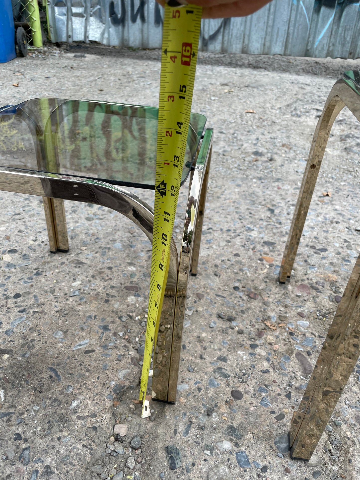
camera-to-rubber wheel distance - 4.79 metres
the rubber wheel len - 0.24 metres
